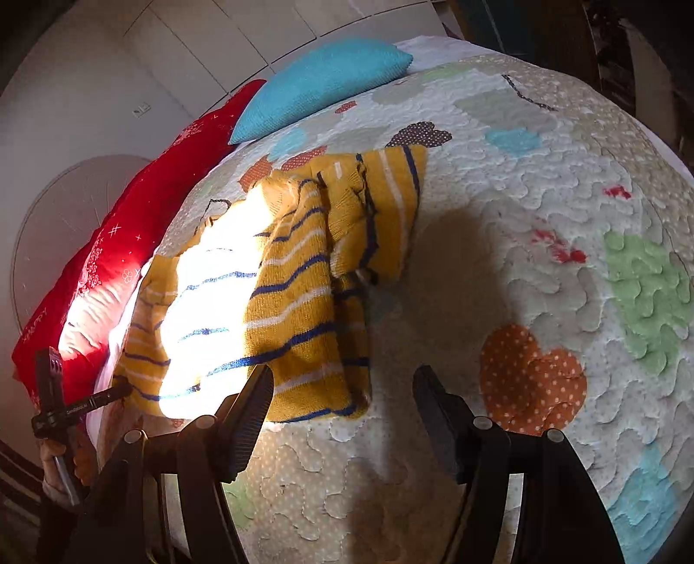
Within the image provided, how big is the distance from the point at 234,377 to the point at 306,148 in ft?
1.18

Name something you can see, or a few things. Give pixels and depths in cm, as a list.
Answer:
- quilt (541,269): 11.7 cm
- sweater (286,295): 15.1 cm

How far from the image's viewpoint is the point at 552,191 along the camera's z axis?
0.433 ft

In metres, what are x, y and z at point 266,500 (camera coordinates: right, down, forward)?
(-0.048, 0.127, 0.127)

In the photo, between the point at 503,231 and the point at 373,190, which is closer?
the point at 503,231

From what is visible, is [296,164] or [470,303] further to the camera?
[296,164]

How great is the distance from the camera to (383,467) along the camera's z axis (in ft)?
0.37

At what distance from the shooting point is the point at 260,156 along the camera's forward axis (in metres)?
0.45

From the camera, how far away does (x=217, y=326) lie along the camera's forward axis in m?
0.18

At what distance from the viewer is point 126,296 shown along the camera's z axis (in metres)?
0.49

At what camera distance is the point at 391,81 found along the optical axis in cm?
38.4

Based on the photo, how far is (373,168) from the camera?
198mm

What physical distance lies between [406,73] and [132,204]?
2.341 feet

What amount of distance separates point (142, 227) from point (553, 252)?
0.76 metres

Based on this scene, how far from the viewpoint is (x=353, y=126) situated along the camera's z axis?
12.91 inches

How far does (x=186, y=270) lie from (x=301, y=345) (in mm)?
199

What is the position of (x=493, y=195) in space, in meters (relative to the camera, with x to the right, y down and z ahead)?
(0.108, -0.074, 0.158)

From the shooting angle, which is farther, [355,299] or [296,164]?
[296,164]
